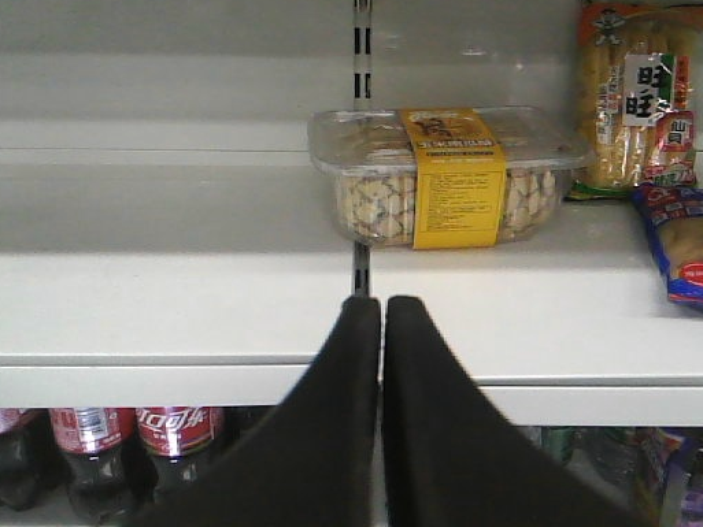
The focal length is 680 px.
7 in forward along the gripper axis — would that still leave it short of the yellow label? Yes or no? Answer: yes
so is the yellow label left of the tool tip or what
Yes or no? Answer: no
